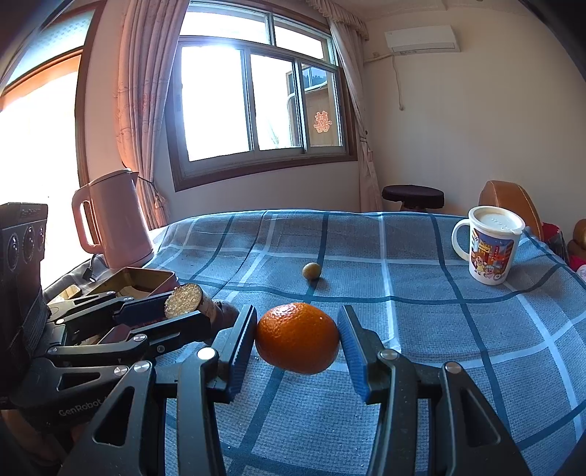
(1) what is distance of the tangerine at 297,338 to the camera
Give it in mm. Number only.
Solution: 99
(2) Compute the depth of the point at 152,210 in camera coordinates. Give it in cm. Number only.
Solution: 96.9
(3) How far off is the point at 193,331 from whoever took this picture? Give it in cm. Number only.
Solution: 12.2
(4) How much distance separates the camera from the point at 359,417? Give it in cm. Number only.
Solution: 13.1
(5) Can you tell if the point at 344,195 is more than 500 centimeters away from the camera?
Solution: No.
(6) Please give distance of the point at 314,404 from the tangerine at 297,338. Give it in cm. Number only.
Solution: 9.6
